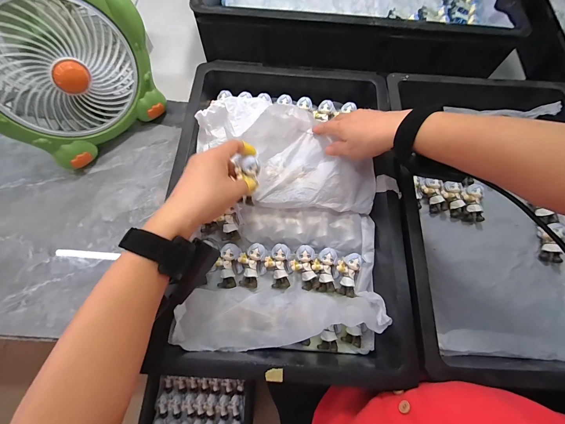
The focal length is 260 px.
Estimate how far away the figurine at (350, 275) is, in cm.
39.2
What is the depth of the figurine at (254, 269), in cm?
39.1
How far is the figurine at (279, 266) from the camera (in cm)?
39.1
